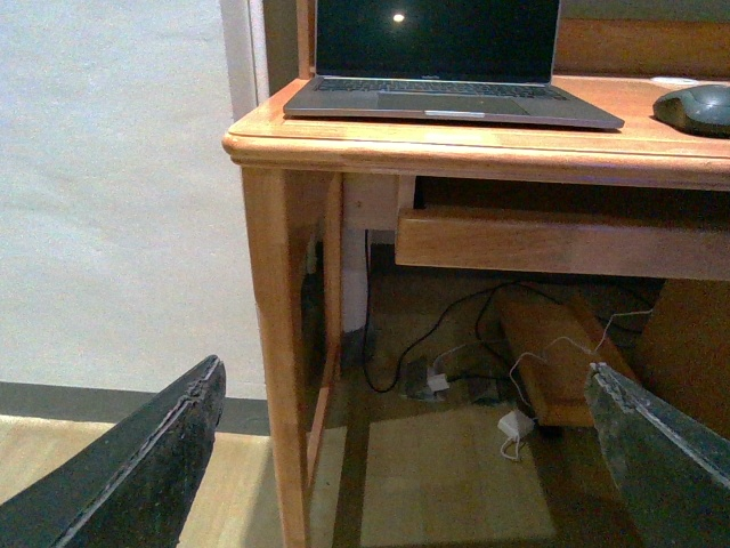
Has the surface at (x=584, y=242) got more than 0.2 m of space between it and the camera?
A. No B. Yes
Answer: B
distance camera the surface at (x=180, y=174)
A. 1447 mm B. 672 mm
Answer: B
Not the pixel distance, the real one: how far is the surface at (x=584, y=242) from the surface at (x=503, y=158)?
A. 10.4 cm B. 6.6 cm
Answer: A
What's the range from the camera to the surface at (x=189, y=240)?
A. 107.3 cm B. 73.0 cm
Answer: B
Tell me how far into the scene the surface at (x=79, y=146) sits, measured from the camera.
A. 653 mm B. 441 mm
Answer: A
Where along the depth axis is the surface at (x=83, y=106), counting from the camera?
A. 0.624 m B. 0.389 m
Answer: A
